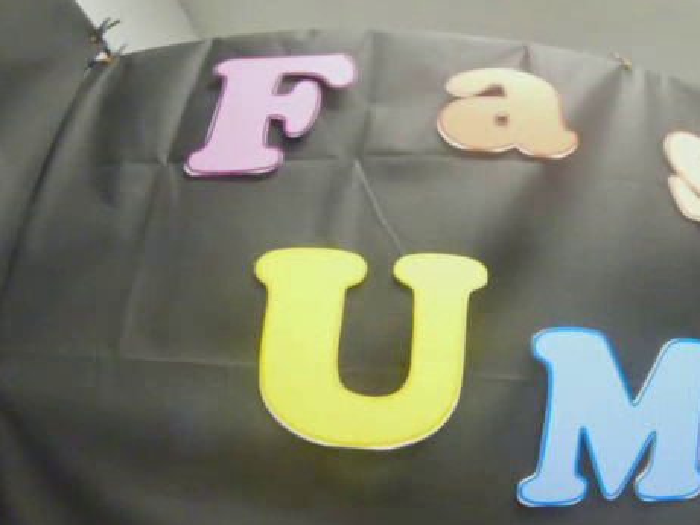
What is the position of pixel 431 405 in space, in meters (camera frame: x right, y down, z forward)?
(0.118, 0.234, 0.670)

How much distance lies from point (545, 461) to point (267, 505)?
0.43m

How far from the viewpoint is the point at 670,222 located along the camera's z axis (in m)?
0.76

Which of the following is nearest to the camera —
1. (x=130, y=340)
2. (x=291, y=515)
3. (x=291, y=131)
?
(x=291, y=515)

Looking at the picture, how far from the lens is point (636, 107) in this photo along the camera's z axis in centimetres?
85.7

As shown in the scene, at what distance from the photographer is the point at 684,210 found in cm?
76.4

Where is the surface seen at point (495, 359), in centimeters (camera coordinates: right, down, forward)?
(22.0, 16.1, 69.6)

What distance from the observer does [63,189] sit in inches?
33.67

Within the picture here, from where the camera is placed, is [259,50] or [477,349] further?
[259,50]

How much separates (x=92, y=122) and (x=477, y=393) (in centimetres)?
98.9

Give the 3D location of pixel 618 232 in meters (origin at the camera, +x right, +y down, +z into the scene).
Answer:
(0.456, -0.085, 0.756)

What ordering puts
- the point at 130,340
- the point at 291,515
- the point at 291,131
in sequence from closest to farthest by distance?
the point at 291,515, the point at 130,340, the point at 291,131

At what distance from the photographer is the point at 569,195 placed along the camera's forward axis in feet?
2.58

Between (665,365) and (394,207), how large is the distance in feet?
1.77

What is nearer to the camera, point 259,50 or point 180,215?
point 180,215

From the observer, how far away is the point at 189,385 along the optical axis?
70.6 cm

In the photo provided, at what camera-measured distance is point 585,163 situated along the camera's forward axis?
31.81 inches

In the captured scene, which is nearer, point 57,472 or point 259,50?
point 57,472

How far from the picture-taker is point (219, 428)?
2.218ft

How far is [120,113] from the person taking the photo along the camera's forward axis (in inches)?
36.76

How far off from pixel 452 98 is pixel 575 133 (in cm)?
24.1

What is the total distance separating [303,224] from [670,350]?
656mm

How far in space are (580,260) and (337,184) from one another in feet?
1.41
